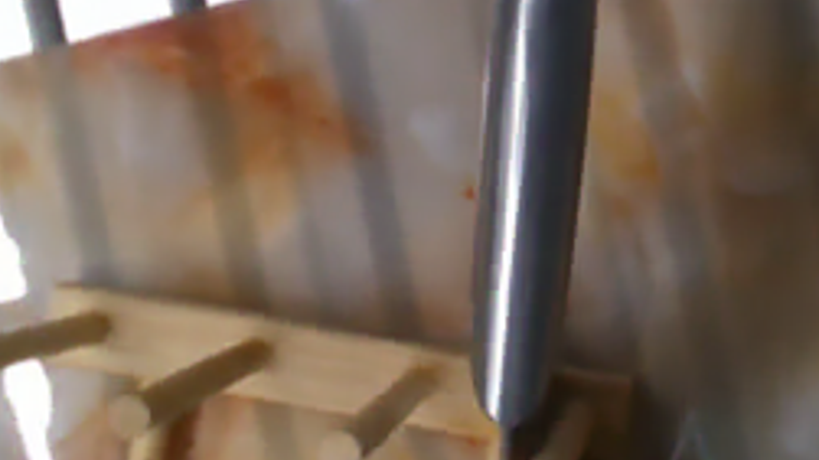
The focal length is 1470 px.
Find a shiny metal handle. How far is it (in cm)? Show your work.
Pixel: (536, 83)
Edge pixels: (485, 134), (582, 143)
Size in pixels = √((582 - 485)² + (143 - 134)²) = 97 px
True size ≈ 2.0 cm
Distance from the camera = focal length × true size / size in pixels = 1470 × 2.0 / 97 = 30.3 cm
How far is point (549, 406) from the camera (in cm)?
37.5
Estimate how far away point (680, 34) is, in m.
0.389
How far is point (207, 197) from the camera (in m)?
0.401
